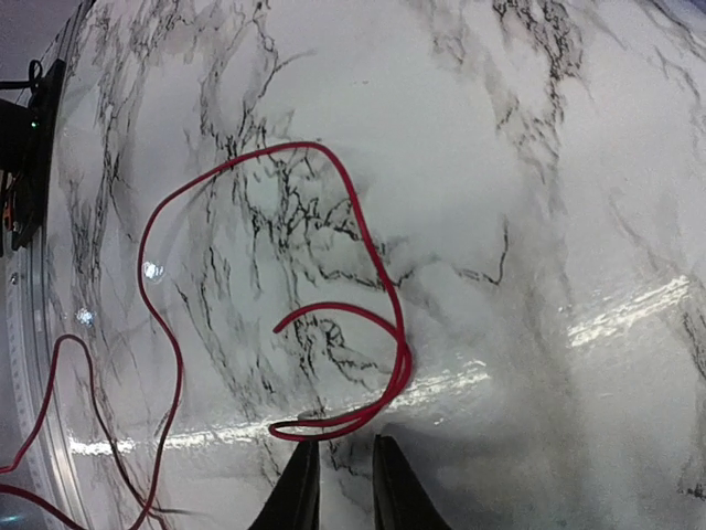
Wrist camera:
1. What depth would a depth sensor at the camera report for the spot at pixel <152, 28>? I need it in metres.
0.193
2. Tell me the distance from the viewpoint to the spot at pixel <410, 274>. I need it in metres.
0.100
3. The spot at pixel <483, 232> is how far from the camera? I need it in metres.
0.092
